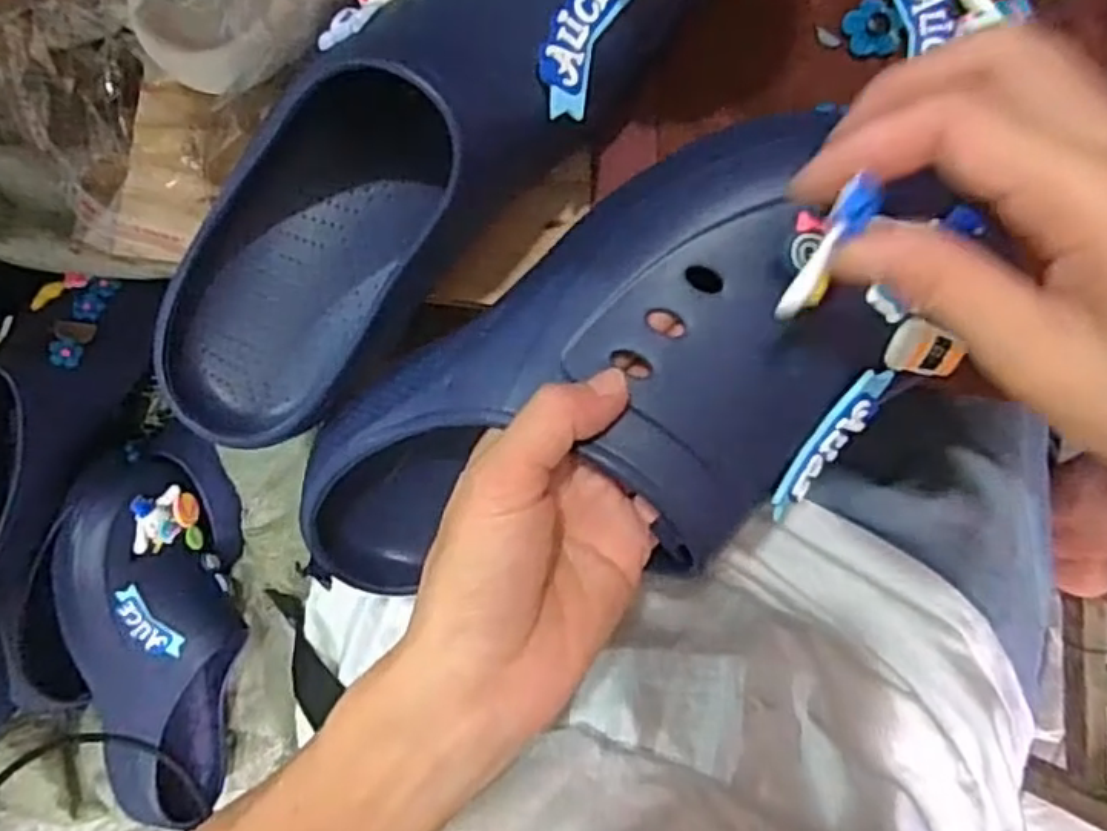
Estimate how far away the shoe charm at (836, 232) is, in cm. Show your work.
Edge pixels: (869, 176), (787, 320)
Real span ≈ 4.5 cm
Span in the image = sqrt((869 - 787)^2 + (320 - 176)^2) = 166 px
Focal length ≈ 870 px
Distance from the camera = focal length * real span / span in the image = 870 * 4.5 / 166 = 23.6 cm
